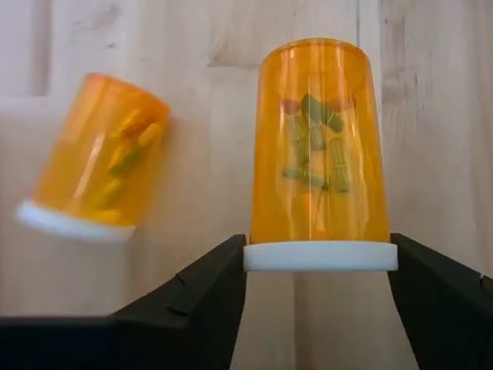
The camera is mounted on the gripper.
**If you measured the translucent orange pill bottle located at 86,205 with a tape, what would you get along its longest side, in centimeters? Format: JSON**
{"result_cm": 6.6}

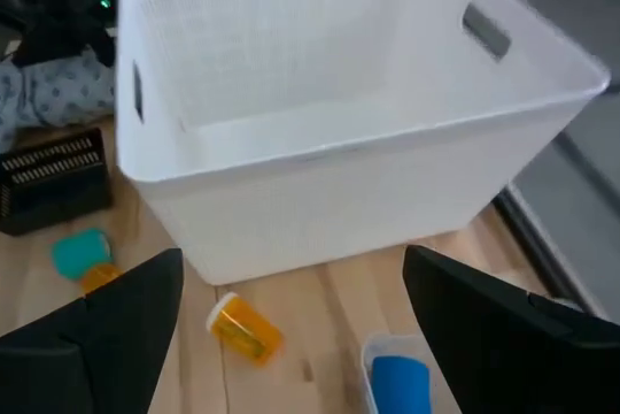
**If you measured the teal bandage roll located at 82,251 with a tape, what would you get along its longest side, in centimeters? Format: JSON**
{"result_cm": 6.2}

